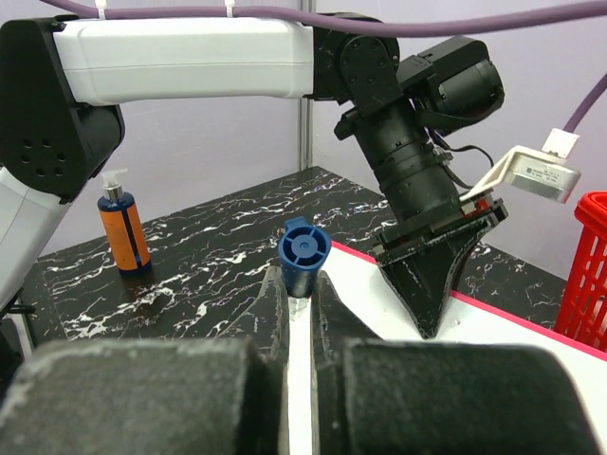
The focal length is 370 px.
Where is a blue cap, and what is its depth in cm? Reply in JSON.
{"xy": [304, 246], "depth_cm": 8.9}
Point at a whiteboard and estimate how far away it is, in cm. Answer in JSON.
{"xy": [470, 321], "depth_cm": 31.6}
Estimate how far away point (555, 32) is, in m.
0.54
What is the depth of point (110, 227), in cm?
59.3
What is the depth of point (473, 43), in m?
0.28
